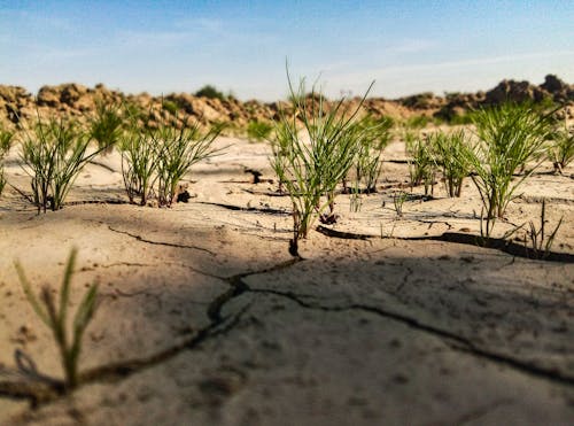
End to end, the grass tuft located at 61,317 spans about 71 millimetres.
Relative to the camera, the grass tuft located at 61,317 sits at a depth of 392 millimetres.
The distance between the lens and the small grass sprout located at 313,155 is 614 millimetres.
